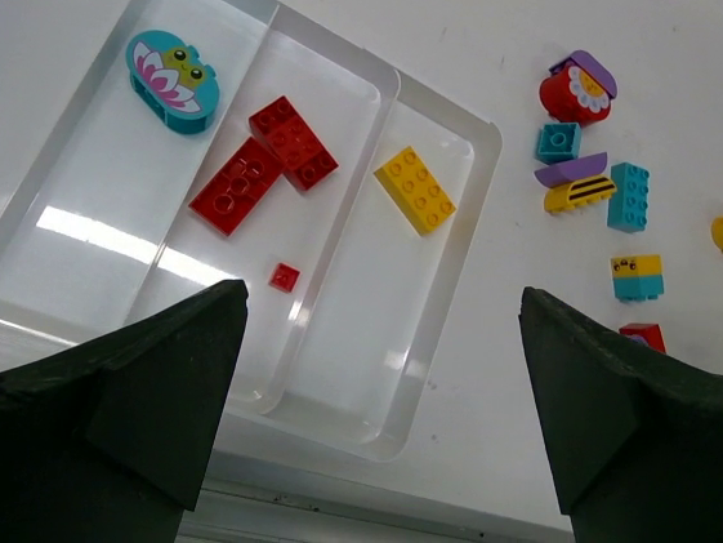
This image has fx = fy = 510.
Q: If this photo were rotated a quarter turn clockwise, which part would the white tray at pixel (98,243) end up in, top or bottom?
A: top
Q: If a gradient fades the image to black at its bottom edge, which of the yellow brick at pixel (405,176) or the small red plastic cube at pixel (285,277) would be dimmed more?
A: the small red plastic cube
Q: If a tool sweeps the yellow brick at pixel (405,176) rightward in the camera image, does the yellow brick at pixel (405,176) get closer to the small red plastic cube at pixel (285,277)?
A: no
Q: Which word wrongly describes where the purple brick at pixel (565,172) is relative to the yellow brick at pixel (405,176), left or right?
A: left
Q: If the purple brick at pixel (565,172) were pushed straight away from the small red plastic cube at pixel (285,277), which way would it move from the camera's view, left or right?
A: right
